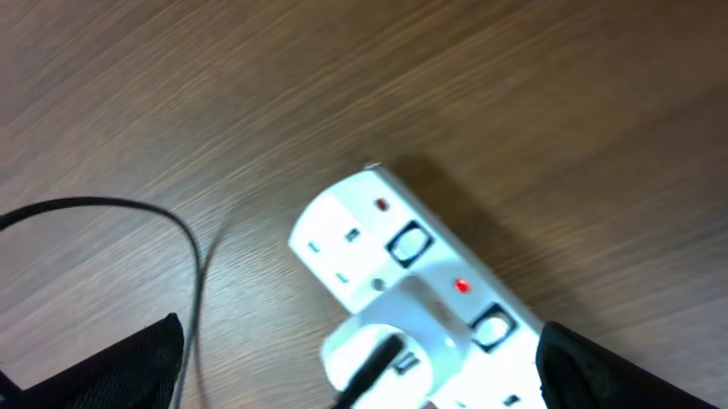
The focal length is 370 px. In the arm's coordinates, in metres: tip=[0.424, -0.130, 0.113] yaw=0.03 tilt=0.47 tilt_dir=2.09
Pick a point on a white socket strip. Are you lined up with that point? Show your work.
White socket strip: at (370, 238)
Where the gripper would land: (405, 268)
Offset right in the image ~ -0.019 m
Offset up in the image ~ 0.016 m
Image right, in the arm's axes = (cos(yaw), sin(yaw)) = (cos(0.03), sin(0.03)) = (1.000, 0.030)
Image up, in the arm's axes = (-sin(yaw), cos(yaw)) = (-0.030, 1.000)
Move = offset right * image right + offset up * image up = -0.019 * (1.000, 0.030) + 0.016 * (-0.030, 1.000) = (-0.019, 0.015) m
New position = tip + move = (0.424, -0.130) + (-0.019, 0.015) = (0.405, -0.115) m
Distance to move = sqrt((-0.019)**2 + 0.015**2) = 0.024 m
Lined up (within 0.02 m)? 0.024 >= 0.02, so no
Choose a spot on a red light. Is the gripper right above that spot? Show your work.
Red light: at (461, 284)
Where the gripper would land: (405, 268)
Offset right in the image ~ 0.028 m
Offset up in the image ~ -0.007 m
Image right, in the arm's axes = (cos(yaw), sin(yaw)) = (cos(0.03), sin(0.03)) = (1.000, 0.030)
Image up, in the arm's axes = (-sin(yaw), cos(yaw)) = (-0.030, 1.000)
Move = offset right * image right + offset up * image up = 0.028 * (1.000, 0.030) + (-0.007) * (-0.030, 1.000) = (0.028, -0.006) m
New position = tip + move = (0.424, -0.130) + (0.028, -0.006) = (0.452, -0.136) m
Distance to move = sqrt(0.028**2 + (-0.006)**2) = 0.029 m
Lined up (within 0.02 m)? 0.029 >= 0.02, so no
